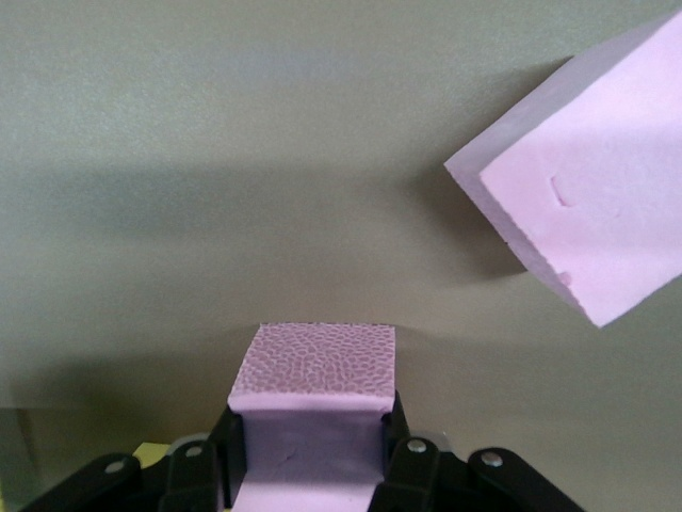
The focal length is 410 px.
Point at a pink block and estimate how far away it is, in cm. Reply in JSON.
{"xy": [313, 392], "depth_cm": 13.4}
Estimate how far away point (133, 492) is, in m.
0.104
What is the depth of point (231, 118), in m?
0.166
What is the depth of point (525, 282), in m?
0.176
